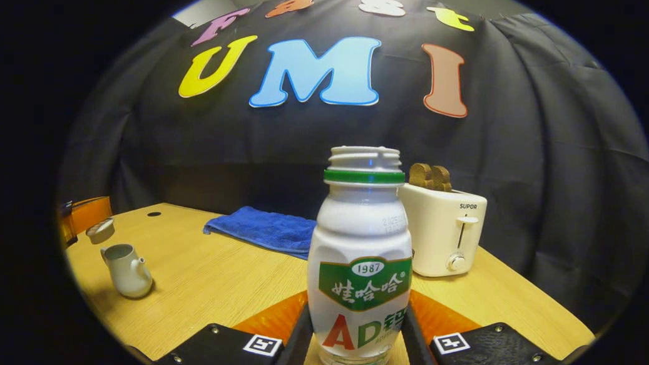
Out of the white toaster seen at <445, 231> and point <494, 232>, closest to the camera is the white toaster seen at <445, 231>.
Out of the wooden table seen at <217, 282> and point <391, 190>, closest to the camera is point <391, 190>.
Out of point <419, 114> and point <190, 240>, closest to the camera is point <190, 240>.
Out of point <464, 136> and point <387, 276>, closest to the camera is point <387, 276>.
As far as I can tell, point <388, 288> is 8 centimeters from the camera.
A straight line from the white toaster seen at <445, 231> to point <388, 288> would be 23 centimeters long.
The Euclidean distance from point <494, 232> to the wooden table seen at <217, 282> measures 69 centimeters.
